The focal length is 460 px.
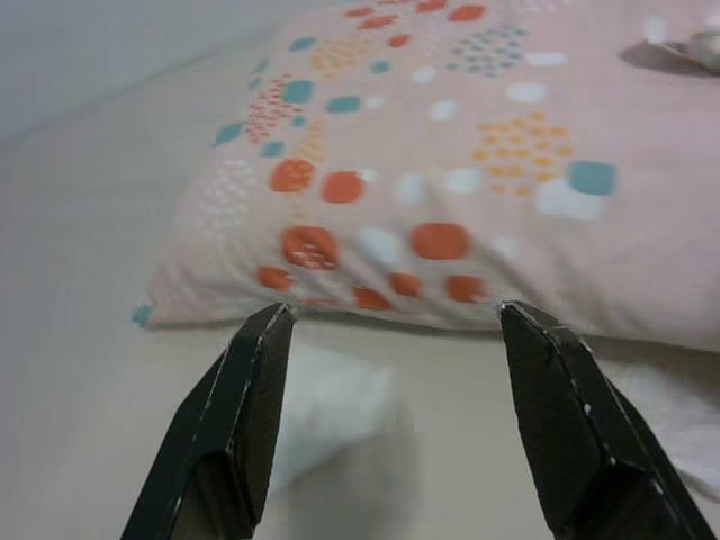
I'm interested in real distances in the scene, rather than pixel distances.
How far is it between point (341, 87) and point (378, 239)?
0.14 m

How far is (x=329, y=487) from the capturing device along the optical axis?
0.33 m

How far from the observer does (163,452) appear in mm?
67

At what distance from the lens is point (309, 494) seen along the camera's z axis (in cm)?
32.6

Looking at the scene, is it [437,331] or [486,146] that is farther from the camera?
[437,331]

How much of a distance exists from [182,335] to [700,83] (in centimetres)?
44.8

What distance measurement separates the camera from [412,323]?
0.34 m

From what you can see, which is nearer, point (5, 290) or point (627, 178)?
point (627, 178)

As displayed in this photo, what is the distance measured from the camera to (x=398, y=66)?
0.35m

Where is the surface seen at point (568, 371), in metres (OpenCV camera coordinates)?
(0.035, 0.017, 0.078)

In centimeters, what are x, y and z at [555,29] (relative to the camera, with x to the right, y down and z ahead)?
(13.4, -17.1, 32.4)

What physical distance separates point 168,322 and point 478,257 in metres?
0.29

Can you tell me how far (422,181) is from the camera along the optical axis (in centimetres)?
29.1

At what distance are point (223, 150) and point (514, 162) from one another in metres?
0.23

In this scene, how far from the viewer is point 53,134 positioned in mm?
786

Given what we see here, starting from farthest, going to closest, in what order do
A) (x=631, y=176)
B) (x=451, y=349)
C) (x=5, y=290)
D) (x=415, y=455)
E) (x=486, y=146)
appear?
(x=5, y=290)
(x=451, y=349)
(x=415, y=455)
(x=486, y=146)
(x=631, y=176)

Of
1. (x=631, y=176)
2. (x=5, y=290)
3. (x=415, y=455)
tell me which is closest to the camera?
(x=631, y=176)

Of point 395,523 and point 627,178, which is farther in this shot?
point 395,523

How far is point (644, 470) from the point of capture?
0.210ft

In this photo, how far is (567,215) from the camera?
260 millimetres

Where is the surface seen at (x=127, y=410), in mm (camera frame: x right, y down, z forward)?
(-219, 129, 420)

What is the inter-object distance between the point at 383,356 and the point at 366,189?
13.7 centimetres
